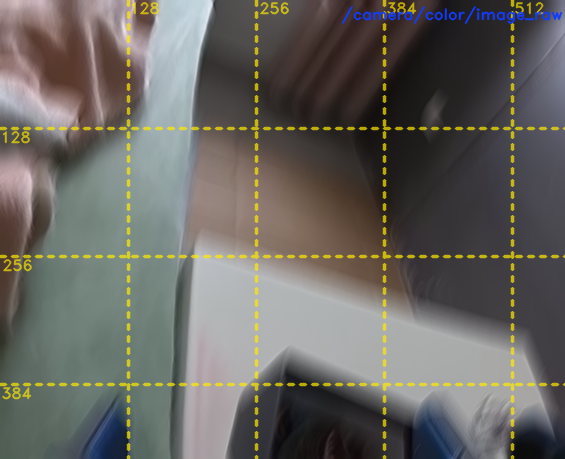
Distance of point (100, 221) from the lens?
0.313 m

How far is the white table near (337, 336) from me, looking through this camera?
0.354 m

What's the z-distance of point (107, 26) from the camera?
0.394 m

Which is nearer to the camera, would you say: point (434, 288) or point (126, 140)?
point (126, 140)

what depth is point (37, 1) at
0.344 m

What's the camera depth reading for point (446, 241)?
1.205 m

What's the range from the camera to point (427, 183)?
1.364 m

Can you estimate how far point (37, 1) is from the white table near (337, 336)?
0.425 m

